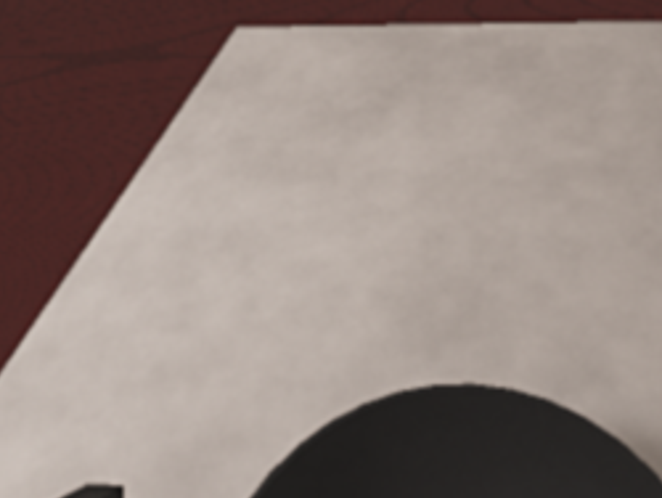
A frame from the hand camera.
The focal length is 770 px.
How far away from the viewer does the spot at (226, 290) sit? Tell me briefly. About 443 mm.
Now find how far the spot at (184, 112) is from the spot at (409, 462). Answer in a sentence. It's about 343 mm.
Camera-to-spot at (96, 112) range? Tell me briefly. 1884 mm from the camera.
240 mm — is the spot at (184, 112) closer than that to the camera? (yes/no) No.
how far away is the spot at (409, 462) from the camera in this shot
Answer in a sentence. The camera is 320 mm from the spot at (409, 462).
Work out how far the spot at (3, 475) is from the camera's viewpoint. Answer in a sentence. It's about 399 mm away.
